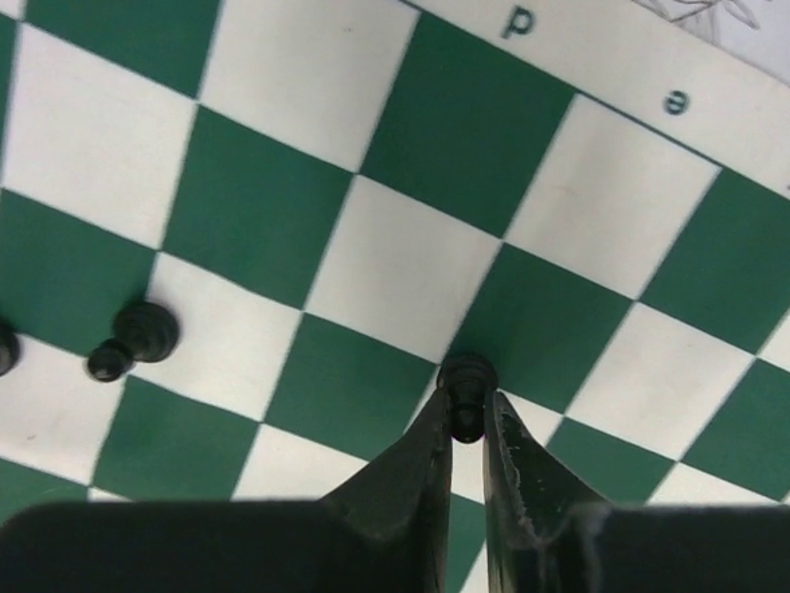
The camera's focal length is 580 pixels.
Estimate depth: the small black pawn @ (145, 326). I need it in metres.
approx. 0.141 m
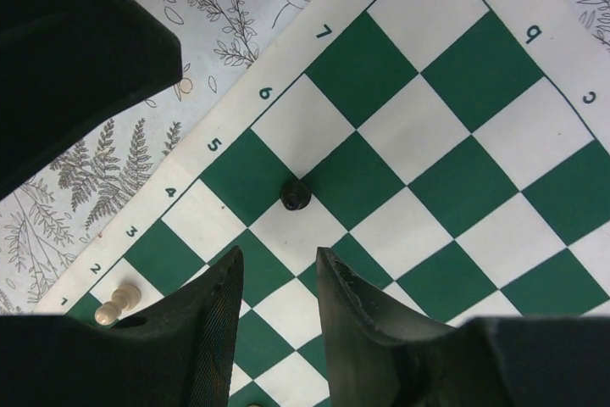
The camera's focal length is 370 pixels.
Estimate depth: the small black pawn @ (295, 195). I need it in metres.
approx. 0.177 m
